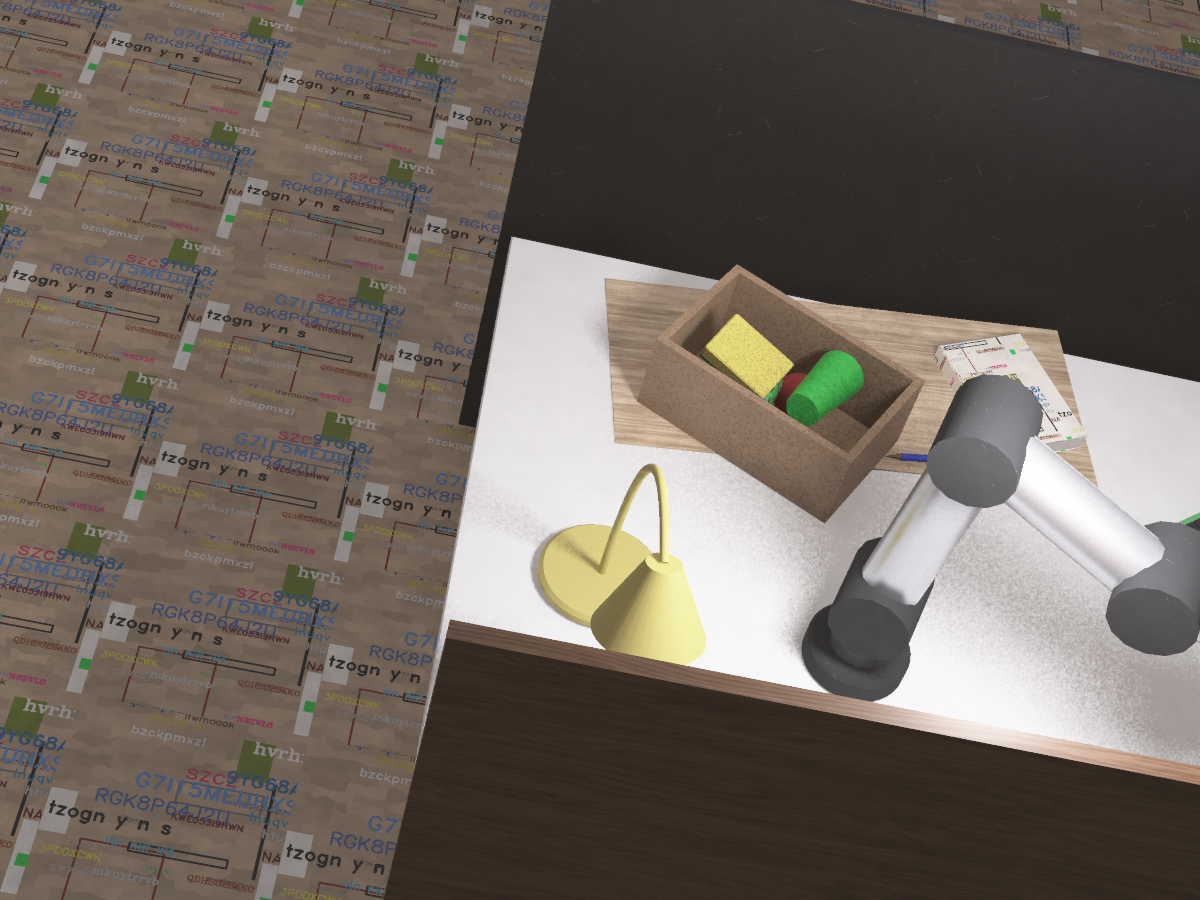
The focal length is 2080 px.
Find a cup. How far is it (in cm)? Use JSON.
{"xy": [825, 387], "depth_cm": 267.4}
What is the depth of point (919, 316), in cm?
298.5
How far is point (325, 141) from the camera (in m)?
4.150
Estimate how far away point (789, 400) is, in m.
2.674
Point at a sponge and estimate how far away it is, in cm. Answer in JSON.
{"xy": [746, 357], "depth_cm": 268.1}
